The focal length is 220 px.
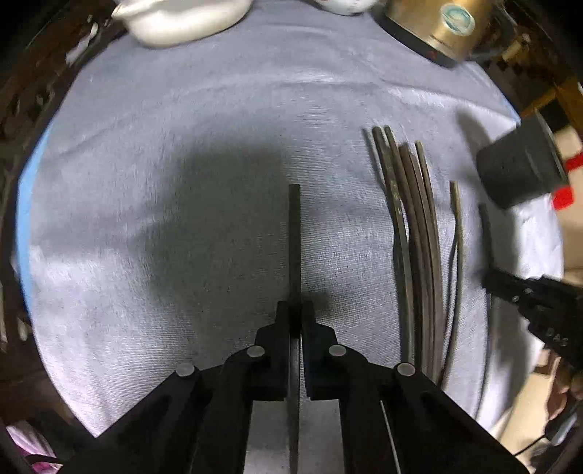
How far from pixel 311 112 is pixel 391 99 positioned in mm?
89

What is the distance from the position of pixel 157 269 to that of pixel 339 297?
0.375 ft

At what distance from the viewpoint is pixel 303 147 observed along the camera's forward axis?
14.3cm

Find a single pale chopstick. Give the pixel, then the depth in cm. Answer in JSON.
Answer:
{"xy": [459, 237], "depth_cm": 14.6}

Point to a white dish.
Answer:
(182, 22)

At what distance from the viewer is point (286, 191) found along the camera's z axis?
0.137 metres

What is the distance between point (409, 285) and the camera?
0.438ft

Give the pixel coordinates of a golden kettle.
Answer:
(437, 28)

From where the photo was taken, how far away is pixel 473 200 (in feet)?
0.509

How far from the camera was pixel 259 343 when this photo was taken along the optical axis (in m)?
0.081

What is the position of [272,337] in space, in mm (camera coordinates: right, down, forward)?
(-7, 34, 84)

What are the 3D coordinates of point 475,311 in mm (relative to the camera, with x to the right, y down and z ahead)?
(164, 53, 142)

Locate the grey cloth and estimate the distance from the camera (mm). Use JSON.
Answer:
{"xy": [182, 145], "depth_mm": 134}

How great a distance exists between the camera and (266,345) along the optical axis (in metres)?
0.080

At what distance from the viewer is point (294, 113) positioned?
14.6 cm

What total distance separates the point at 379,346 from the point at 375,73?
252 mm

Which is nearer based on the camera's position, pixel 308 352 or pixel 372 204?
pixel 308 352

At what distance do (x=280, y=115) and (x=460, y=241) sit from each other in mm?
174

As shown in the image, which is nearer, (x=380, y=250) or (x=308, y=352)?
(x=308, y=352)

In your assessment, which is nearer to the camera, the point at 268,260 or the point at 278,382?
the point at 278,382

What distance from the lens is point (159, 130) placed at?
0.133 meters
